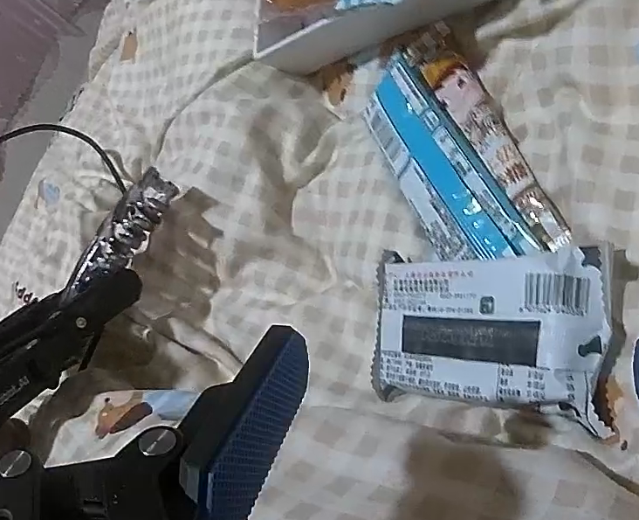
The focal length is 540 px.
sensor-to-point (635,450) distance: 12 cm
closer to camera (point (104,481) vs point (228,29)): point (104,481)
larger camera distance point (222,508) or point (485,63): point (485,63)
camera depth of point (598,504): 11 cm
camera depth of point (155,435): 9 cm
Euclidean distance point (598,504) to point (635,450): 2 cm
